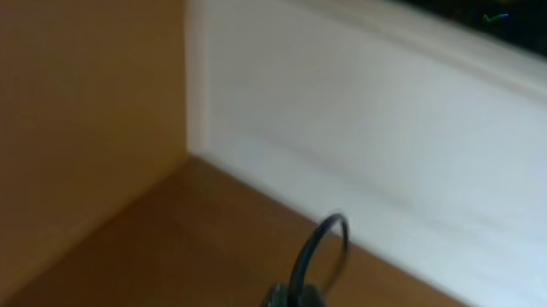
The surface at (93,185) is farther from the camera than the surface at (537,237) by ten centimetres.
From the camera's viewpoint, the farther of the surface at (337,161) and the surface at (380,54) is the surface at (337,161).
The Euclidean distance from the surface at (272,140) to the surface at (106,102) measures twenty-six centimetres.
The image puts the surface at (272,140) at a depth of sixty-six centimetres.
The estimated depth of the surface at (297,127) from the camera is sixty-two centimetres.
The z-distance from the camera to the surface at (106,102) is fifty-four centimetres.
